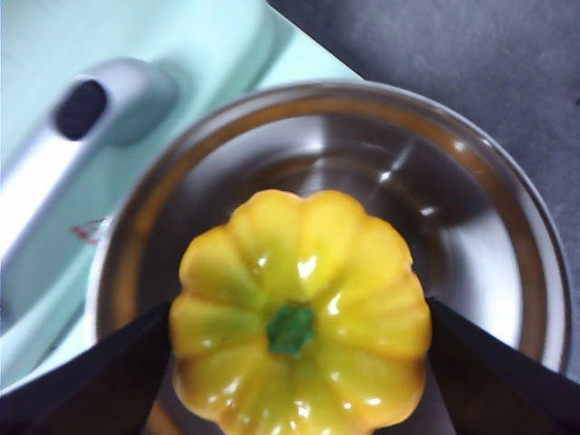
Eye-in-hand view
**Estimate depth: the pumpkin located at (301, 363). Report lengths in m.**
~0.094 m

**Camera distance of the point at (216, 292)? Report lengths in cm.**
~10.0 cm

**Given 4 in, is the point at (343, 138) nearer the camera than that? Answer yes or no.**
no

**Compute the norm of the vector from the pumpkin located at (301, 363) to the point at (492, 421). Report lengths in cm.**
~4.1 cm

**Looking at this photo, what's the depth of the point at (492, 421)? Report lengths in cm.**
~8.4 cm

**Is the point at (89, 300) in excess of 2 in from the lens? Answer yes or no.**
yes

